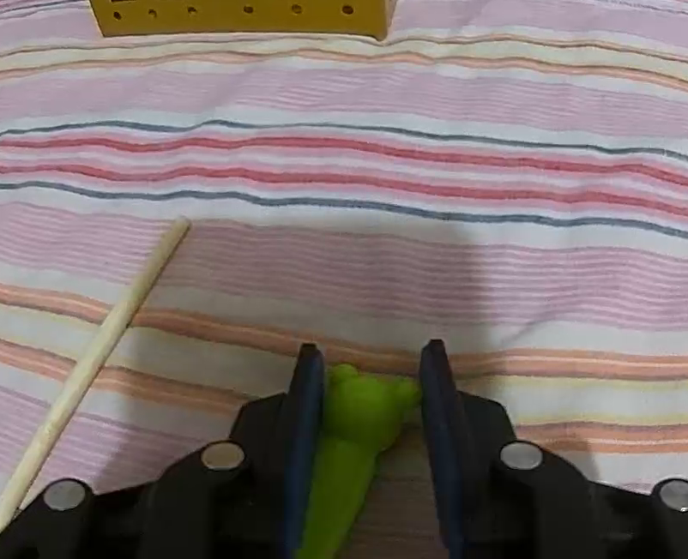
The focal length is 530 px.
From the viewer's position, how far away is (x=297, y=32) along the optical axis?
211 millimetres

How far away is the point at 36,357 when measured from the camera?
138mm

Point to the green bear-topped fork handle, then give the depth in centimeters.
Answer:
(346, 472), 10.9 centimeters

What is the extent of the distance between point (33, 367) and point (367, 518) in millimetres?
103

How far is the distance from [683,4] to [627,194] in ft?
0.473

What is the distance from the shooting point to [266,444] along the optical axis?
3.38 inches

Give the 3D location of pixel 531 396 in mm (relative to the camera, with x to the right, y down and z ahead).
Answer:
(44, 29, 118)

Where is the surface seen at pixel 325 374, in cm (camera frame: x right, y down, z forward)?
(-0.4, 2.3, 12.5)

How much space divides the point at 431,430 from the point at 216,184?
107mm

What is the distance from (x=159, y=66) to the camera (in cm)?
20.4

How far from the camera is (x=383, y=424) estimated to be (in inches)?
4.34

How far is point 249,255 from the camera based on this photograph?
14.8 centimetres

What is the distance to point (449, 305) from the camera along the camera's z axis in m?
0.134

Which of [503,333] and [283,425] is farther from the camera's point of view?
[503,333]

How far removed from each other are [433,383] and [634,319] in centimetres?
6.4

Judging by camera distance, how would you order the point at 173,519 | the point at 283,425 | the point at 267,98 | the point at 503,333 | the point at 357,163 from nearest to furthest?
1. the point at 173,519
2. the point at 283,425
3. the point at 503,333
4. the point at 357,163
5. the point at 267,98

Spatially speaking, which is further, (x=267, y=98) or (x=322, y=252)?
(x=267, y=98)

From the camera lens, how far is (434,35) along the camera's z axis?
19.7 cm
